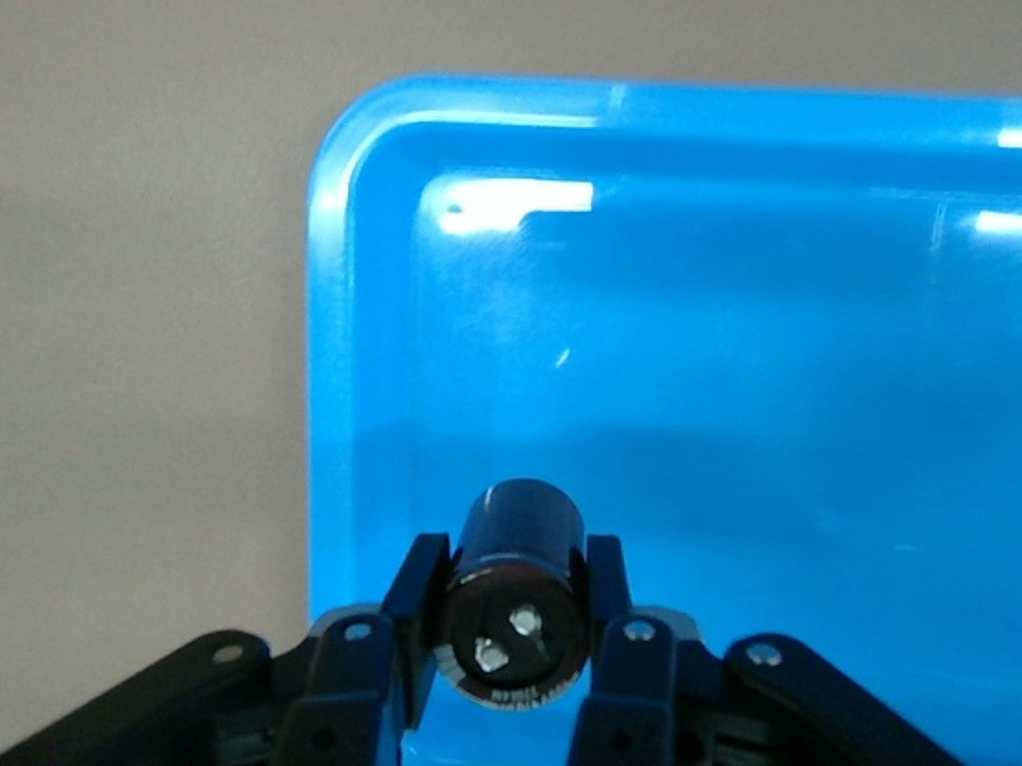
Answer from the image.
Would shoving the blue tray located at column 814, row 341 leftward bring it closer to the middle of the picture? yes
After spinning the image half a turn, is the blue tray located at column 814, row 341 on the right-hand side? no
